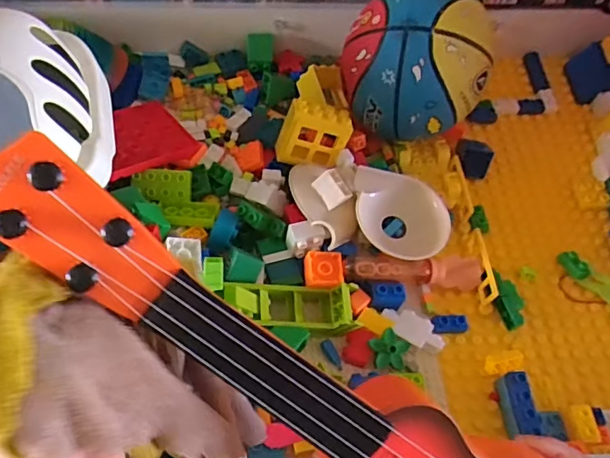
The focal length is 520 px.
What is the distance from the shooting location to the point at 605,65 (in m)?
0.72

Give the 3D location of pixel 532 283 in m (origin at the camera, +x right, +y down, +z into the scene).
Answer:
(0.229, 0.061, 0.560)

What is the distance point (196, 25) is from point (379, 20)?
9.88 inches

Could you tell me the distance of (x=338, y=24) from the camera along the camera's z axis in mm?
675

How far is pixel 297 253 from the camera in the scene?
51.7 cm

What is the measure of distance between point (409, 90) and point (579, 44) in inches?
13.26

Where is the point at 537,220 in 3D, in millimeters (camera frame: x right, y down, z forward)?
(253, -4, 619)

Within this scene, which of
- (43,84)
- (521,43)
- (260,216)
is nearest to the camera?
(43,84)

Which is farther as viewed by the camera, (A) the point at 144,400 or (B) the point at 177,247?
(B) the point at 177,247

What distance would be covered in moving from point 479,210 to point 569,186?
0.417ft

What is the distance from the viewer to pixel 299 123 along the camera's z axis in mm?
557

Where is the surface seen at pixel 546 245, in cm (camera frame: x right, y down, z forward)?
(25.5, 2.3, 59.7)

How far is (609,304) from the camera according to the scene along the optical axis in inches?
21.72

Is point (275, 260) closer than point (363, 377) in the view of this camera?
No

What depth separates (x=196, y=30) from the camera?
26.60 inches

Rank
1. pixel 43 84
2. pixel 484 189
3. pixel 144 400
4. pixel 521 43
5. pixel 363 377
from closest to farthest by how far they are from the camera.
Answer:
pixel 144 400 → pixel 43 84 → pixel 363 377 → pixel 484 189 → pixel 521 43

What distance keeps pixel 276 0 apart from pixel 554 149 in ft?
1.23

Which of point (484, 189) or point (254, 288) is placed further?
point (484, 189)

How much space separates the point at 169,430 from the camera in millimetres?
231

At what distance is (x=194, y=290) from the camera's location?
205mm

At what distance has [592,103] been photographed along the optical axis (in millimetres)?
740

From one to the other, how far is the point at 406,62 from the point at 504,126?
0.23 metres

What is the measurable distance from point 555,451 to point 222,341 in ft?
0.76
